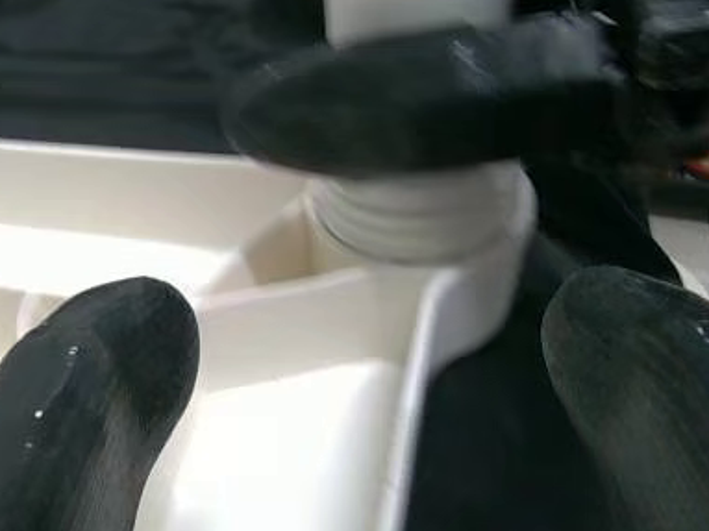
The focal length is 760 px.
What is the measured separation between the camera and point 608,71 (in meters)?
0.126

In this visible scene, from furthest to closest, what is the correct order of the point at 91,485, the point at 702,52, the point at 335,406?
1. the point at 335,406
2. the point at 702,52
3. the point at 91,485

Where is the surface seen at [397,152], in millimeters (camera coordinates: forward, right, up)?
(132, 7, 20)

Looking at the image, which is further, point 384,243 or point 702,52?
point 384,243

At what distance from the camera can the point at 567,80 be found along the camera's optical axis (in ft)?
0.408

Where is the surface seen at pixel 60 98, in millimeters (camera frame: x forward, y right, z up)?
(236, -95, 54)

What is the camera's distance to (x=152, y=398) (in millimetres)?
84

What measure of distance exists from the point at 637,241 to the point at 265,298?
99 millimetres

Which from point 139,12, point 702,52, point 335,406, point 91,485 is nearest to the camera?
point 91,485

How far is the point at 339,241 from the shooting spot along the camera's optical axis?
0.543 ft

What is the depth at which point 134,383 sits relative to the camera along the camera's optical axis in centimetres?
7.7

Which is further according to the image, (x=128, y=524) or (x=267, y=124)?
(x=267, y=124)

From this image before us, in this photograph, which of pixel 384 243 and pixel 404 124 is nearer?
pixel 404 124

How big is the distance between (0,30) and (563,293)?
0.246 meters

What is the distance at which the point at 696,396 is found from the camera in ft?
0.231

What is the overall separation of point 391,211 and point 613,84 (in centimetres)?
4.8

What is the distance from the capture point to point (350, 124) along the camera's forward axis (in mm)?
132

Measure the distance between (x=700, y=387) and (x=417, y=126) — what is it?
0.070 metres

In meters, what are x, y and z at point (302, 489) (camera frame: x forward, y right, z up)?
(0.140, -0.010, -0.042)

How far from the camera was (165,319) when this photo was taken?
88 millimetres

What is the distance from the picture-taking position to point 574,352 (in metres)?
0.094

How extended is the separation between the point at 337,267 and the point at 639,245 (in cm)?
7.9

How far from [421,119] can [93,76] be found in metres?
0.158
